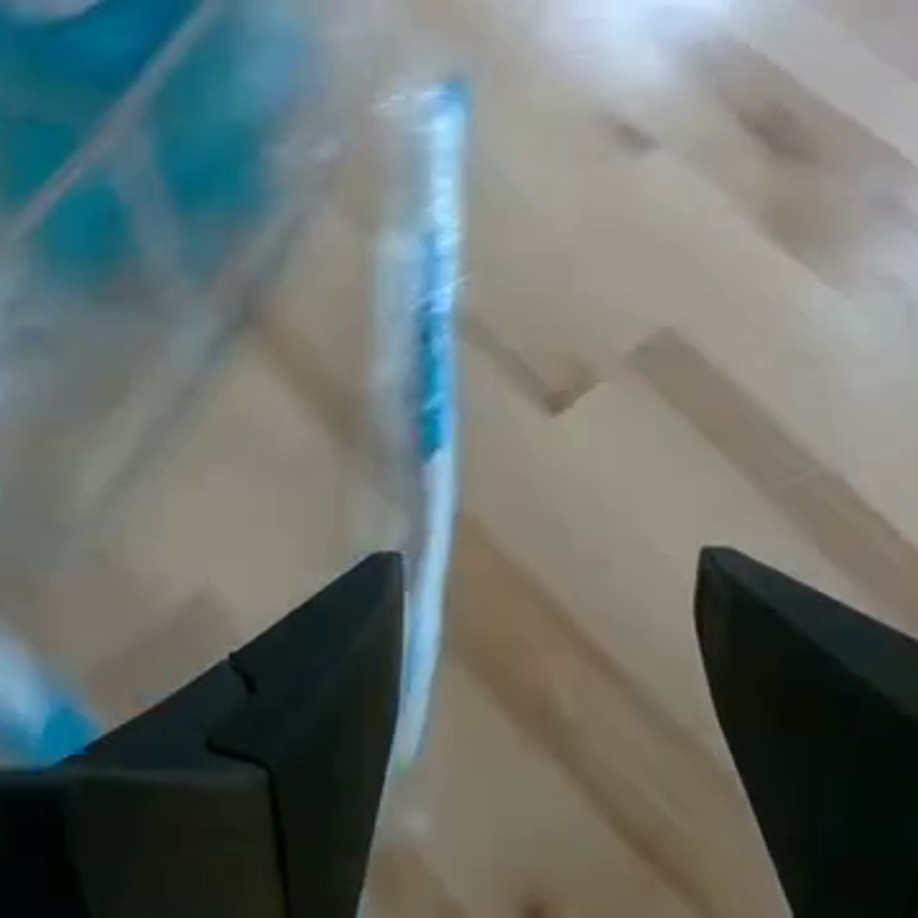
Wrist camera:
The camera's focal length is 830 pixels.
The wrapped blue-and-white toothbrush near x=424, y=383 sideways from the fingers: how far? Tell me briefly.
Should be 2.6 cm to the left.
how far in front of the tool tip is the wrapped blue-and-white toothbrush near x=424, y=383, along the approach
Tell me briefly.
Roughly 10.1 cm ahead of the tips.
